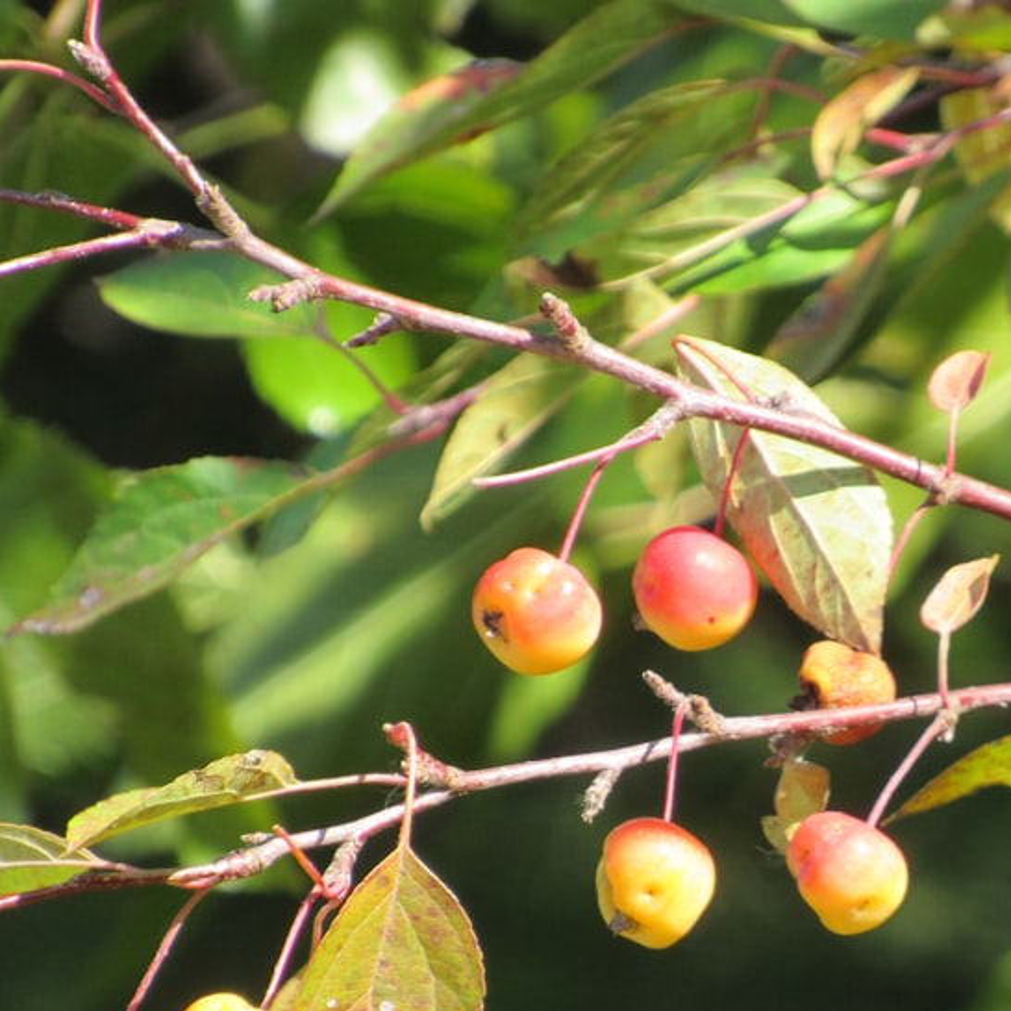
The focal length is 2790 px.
From the image, the width of the crabapple fruit at (654, 882) is estimated at 1.2 centimeters.
Along the camera's viewing axis, the crabapple fruit at (654, 882) is 27.8 centimeters out.
